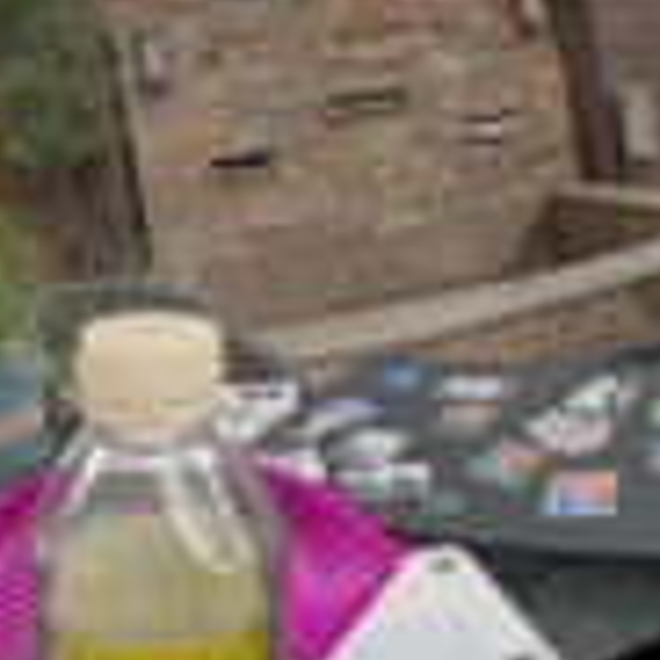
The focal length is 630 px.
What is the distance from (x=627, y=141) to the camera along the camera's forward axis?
3505 millimetres

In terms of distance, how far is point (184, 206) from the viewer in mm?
2736

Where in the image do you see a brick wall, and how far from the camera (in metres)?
(359,83), 2.898 metres

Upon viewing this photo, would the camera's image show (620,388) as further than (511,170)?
No

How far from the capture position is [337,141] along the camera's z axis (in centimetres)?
292.6

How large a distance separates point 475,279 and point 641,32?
6.553 feet

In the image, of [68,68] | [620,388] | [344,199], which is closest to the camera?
[620,388]

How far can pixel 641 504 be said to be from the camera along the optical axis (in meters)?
0.316

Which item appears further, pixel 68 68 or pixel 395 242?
pixel 395 242

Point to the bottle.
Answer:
(155,576)

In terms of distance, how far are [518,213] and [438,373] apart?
3.081 meters

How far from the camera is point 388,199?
3095mm

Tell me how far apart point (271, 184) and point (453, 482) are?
2.607m

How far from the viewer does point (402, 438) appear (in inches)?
18.07

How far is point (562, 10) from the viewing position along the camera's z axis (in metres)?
3.229

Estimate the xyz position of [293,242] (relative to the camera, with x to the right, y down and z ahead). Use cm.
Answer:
(-16.7, -40.7, 297.0)

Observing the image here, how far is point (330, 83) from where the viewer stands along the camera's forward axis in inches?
111.97

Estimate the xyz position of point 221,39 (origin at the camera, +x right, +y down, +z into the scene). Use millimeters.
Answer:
(-448, -1296, 2607)

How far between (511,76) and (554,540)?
3367 millimetres
